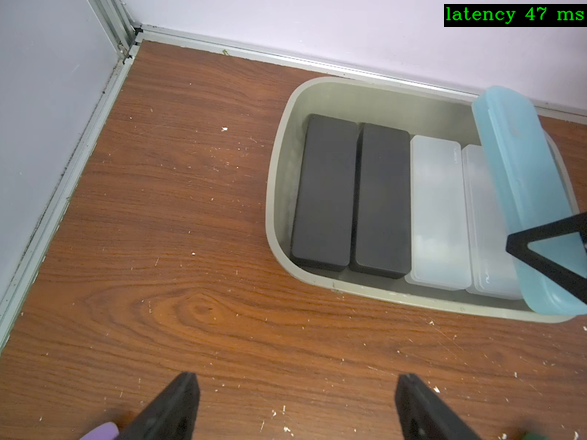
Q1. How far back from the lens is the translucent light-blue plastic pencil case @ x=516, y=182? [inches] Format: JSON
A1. {"answer_in": 8.9}

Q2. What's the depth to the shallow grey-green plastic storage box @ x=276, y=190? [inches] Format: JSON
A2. {"answer_in": 10.8}

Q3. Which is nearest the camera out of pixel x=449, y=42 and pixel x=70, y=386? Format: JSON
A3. {"answer": "pixel x=70, y=386"}

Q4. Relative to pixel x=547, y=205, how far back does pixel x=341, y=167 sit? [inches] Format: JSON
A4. {"answer_in": 4.0}

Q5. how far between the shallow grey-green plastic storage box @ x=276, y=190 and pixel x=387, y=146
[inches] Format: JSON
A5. {"answer_in": 6.8}

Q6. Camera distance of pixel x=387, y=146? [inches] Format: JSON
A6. {"answer_in": 13.3}

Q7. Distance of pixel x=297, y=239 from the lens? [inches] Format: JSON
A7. {"answer_in": 11.2}

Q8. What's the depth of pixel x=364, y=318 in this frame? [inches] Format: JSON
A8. {"answer_in": 11.3}

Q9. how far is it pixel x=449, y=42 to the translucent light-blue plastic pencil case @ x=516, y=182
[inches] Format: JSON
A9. {"answer_in": 11.6}

